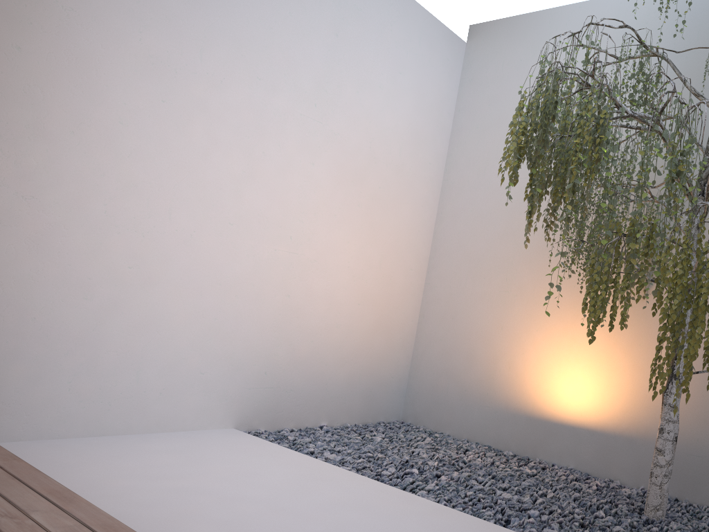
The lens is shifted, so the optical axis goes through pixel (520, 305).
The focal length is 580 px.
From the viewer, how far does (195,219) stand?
3230mm

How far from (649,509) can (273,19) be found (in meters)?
3.57

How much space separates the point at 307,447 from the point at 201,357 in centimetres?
80

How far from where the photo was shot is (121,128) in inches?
113

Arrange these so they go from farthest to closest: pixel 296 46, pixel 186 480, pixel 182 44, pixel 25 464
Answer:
pixel 296 46, pixel 182 44, pixel 186 480, pixel 25 464

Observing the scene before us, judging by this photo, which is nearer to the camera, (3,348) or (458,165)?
(3,348)

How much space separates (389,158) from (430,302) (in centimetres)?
118

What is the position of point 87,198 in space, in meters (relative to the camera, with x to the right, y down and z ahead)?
(-2.08, -0.51, 2.79)

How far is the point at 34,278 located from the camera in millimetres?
2655

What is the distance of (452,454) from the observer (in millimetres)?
3830

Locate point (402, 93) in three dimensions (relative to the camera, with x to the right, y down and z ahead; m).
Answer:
(-0.91, -1.61, 4.41)

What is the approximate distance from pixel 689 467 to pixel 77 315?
3.40 metres

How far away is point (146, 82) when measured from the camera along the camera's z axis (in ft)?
9.68

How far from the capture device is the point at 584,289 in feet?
13.3

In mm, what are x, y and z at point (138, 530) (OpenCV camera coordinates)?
(-1236, 740, 1917)

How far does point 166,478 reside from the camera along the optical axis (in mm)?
2468

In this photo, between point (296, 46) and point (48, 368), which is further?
point (296, 46)

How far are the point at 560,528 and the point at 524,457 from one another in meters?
1.43

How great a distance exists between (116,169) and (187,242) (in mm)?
492

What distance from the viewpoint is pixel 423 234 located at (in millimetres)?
4779

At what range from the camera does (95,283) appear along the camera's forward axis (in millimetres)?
2862

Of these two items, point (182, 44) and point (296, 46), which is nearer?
point (182, 44)

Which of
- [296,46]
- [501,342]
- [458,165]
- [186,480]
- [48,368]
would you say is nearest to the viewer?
[186,480]
